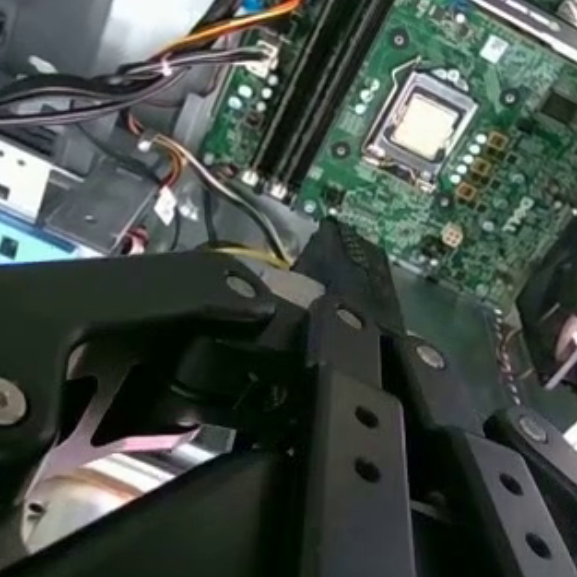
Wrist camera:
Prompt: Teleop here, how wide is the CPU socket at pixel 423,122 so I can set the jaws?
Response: I'd say 4.9cm.

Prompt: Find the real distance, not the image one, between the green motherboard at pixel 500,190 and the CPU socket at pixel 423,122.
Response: 6.9cm

